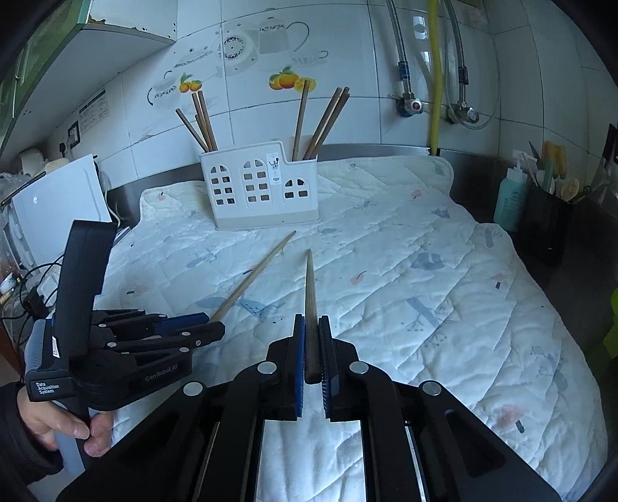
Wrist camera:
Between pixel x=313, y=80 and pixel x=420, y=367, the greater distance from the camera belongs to pixel x=313, y=80.
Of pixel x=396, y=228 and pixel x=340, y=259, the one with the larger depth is pixel x=396, y=228.
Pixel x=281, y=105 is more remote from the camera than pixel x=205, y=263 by 0.113m.
